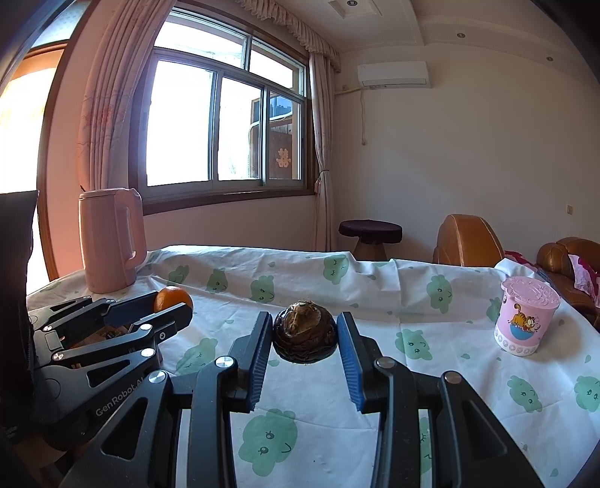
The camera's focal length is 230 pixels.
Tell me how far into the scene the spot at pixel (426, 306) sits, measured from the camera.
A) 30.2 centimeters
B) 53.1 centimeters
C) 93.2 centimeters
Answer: A
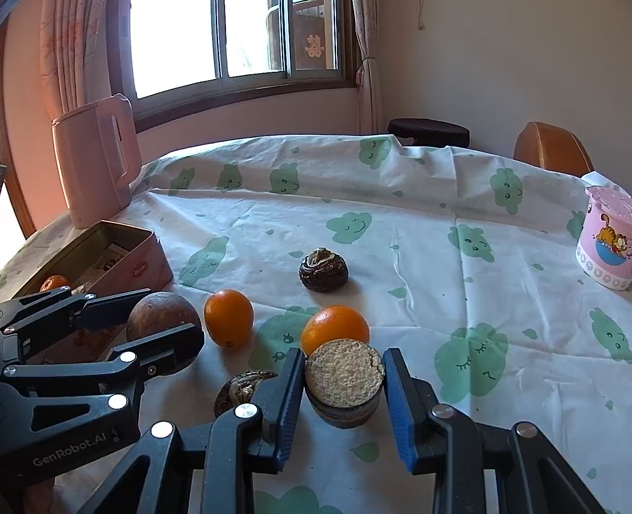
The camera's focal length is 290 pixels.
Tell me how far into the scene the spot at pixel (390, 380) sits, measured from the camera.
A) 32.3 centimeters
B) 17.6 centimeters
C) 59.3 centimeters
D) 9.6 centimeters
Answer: D
